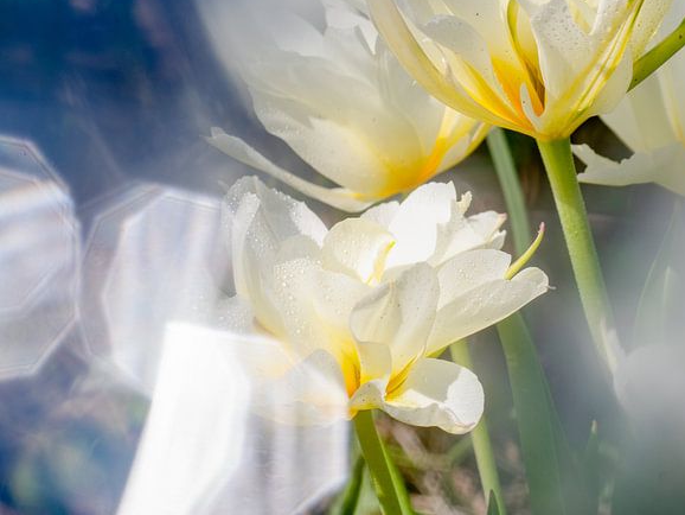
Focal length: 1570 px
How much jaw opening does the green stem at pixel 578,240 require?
0.7 cm

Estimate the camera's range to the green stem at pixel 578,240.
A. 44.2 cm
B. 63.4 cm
A.

